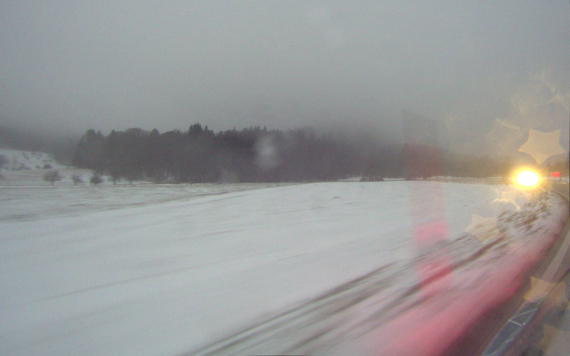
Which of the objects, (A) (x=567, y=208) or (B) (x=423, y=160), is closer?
(B) (x=423, y=160)

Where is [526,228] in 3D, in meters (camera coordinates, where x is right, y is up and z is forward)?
(7.68, -1.63, 9.24)

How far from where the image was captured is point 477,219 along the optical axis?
12925mm

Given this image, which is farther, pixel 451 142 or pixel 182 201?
pixel 182 201

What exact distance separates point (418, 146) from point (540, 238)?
20.0 feet

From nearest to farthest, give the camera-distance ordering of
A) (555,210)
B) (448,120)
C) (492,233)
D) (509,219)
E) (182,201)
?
(448,120) < (492,233) < (509,219) < (555,210) < (182,201)

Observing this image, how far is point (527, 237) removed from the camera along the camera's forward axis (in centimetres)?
746

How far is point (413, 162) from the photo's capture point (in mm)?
3897

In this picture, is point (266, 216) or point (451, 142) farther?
point (266, 216)

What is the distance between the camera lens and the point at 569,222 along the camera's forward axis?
10.2m

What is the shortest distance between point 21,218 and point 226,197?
1518cm

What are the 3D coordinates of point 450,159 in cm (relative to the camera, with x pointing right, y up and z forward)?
(213, 18, 369)

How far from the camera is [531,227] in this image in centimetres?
928

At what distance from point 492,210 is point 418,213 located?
14.3ft

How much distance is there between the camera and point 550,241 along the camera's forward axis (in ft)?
23.3

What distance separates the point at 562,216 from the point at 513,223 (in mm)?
2252

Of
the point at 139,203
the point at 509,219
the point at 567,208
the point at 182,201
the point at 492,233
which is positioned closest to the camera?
the point at 492,233

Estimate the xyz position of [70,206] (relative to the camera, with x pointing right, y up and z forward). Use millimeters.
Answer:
(-13359, -1966, 18670)

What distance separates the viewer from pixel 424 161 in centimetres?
386

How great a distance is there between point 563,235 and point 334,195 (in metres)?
20.9

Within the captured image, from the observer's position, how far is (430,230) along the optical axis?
10.4m

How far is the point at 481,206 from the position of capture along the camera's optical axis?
18.6 m

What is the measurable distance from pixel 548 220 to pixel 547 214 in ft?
9.14
